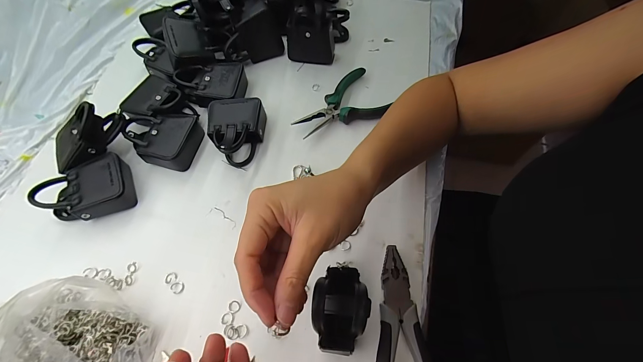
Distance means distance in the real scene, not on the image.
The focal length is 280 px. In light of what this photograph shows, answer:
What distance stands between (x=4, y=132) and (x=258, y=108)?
0.391 metres

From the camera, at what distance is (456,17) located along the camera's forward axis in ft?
1.719

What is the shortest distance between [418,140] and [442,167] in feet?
0.391

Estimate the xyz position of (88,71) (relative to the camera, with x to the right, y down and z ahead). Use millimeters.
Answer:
(-412, -194, 493)

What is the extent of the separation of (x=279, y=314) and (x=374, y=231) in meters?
0.190

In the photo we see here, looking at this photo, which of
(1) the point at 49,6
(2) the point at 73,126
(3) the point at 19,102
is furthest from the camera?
(1) the point at 49,6

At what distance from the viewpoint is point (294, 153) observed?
39.5 centimetres

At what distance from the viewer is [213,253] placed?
0.334 m

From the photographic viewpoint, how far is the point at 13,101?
1.529 feet

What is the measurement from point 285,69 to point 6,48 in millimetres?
533

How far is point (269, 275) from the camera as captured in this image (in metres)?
0.204

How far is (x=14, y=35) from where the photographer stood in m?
0.538

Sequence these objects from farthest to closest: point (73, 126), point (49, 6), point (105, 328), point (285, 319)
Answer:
point (49, 6), point (73, 126), point (105, 328), point (285, 319)

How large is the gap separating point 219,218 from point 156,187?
10.6 cm

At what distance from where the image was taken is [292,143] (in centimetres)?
40.4

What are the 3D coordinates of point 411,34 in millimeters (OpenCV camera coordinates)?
(170, -279, 528)

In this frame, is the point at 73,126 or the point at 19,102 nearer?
the point at 73,126

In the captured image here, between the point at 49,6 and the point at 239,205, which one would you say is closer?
the point at 239,205

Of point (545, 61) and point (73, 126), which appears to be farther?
point (73, 126)

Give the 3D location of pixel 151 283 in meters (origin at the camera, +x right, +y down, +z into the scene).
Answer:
(-0.194, 0.117, 0.318)

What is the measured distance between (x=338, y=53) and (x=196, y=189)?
1.092 ft

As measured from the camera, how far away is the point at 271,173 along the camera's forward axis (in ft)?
1.267

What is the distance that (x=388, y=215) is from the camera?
34.5 centimetres
